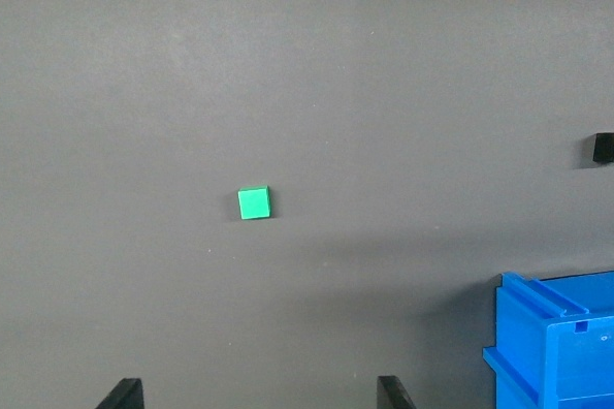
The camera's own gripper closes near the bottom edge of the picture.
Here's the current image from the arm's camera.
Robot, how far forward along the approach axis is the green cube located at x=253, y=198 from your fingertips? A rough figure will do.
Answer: Roughly 0.36 m.
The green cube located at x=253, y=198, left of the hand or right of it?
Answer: Left.
